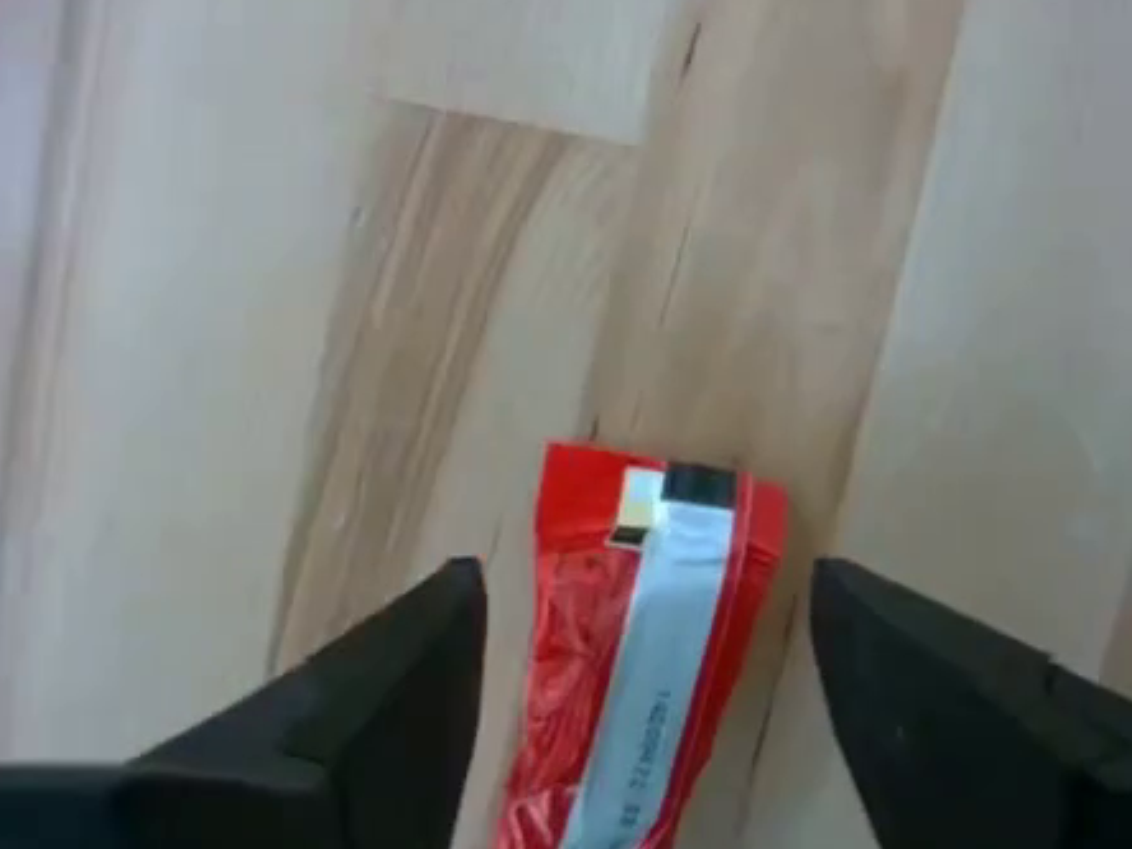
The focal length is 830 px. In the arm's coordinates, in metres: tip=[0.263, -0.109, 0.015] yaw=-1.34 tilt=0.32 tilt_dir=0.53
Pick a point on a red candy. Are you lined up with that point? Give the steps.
Red candy: at (631, 671)
Spot straight below the gripper: (652, 588)
Error right in the image ≈ -0.003 m
Error up in the image ≈ -0.012 m
Image right, in the arm's axes = (cos(yaw), sin(yaw)) = (cos(-1.34), sin(-1.34)) = (0.229, -0.973)
Image up, in the arm's axes = (-sin(yaw), cos(yaw)) = (0.973, 0.229)
Move = error right × image right + error up × image up = -0.003 × (0.229, -0.973) + (-0.012) × (0.973, 0.229) = (-0.012, 0.000) m
New position = tip + move = (0.263, -0.109) + (-0.012, 0.000) = (0.251, -0.109) m
Distance to move = √((-0.012)² + 0.000²) = 0.012 m
Lined up (within 0.02 m)? 0.012 < 0.02, so yes
